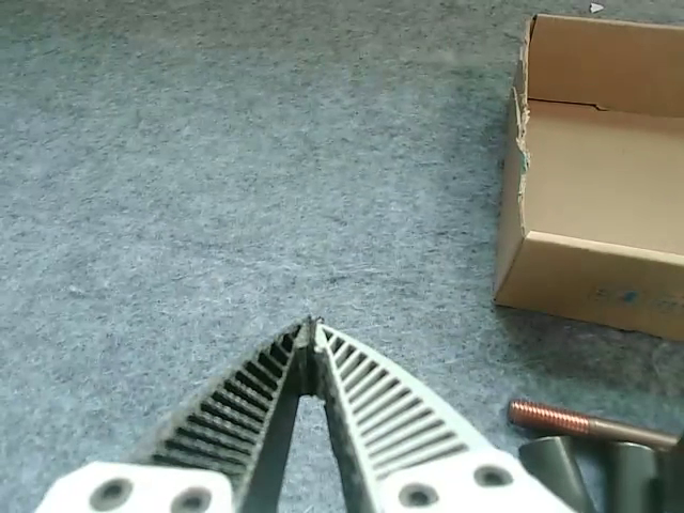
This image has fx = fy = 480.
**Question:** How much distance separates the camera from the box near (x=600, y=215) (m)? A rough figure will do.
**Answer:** 0.24m

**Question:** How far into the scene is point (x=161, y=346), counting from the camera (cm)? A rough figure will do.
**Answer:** 21cm

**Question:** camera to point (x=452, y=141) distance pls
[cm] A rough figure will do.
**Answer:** 28cm

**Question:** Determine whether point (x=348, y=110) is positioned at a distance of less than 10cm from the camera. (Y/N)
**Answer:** N

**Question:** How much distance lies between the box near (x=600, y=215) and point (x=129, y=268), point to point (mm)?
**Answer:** 234mm

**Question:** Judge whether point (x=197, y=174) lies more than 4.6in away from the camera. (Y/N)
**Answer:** Y

